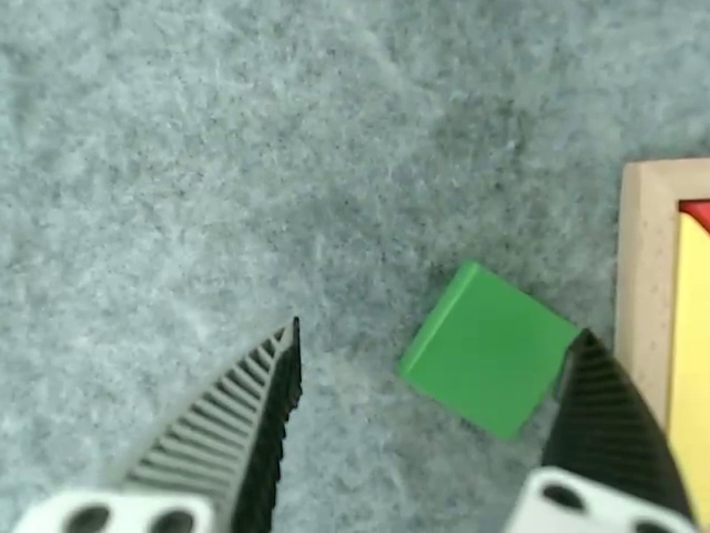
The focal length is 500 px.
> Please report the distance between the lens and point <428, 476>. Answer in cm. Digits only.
13.3
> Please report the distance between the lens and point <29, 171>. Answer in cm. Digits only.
11.4
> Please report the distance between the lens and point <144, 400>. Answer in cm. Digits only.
12.5
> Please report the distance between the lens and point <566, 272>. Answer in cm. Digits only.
12.6
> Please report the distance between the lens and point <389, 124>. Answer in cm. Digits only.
11.8
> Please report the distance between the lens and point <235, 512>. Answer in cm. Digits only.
7.3
